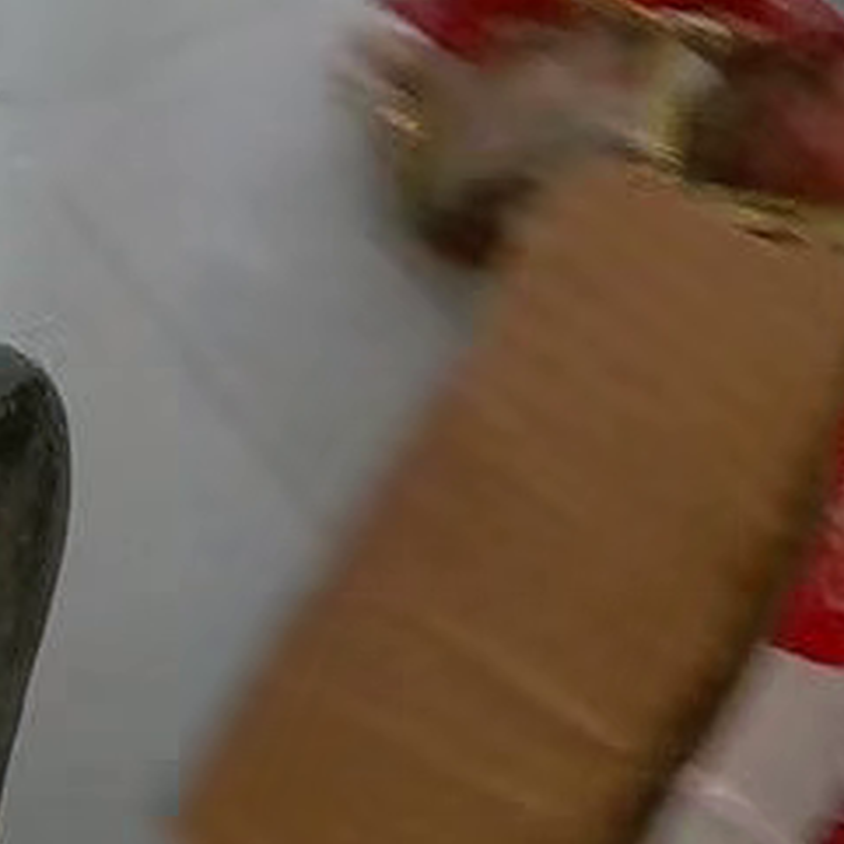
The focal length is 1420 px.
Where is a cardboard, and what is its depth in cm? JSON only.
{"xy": [439, 775], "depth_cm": 11.4}
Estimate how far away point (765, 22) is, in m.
0.17
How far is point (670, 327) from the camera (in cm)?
13.3
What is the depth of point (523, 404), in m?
0.13
